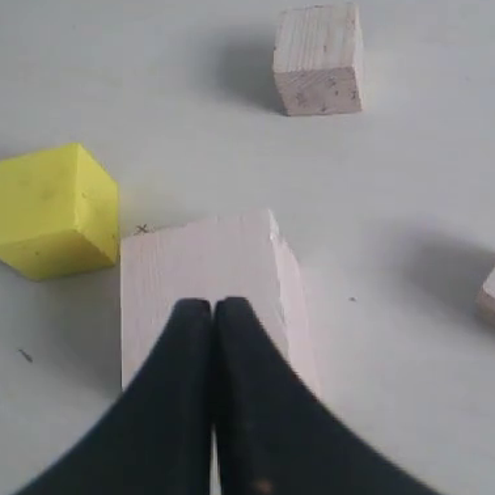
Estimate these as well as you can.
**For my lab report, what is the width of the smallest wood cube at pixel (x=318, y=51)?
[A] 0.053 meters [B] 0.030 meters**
A

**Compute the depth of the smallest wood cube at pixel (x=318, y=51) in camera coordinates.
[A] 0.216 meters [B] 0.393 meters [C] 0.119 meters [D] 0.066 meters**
B

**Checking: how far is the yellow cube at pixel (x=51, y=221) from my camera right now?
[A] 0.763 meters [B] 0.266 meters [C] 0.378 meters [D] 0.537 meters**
C

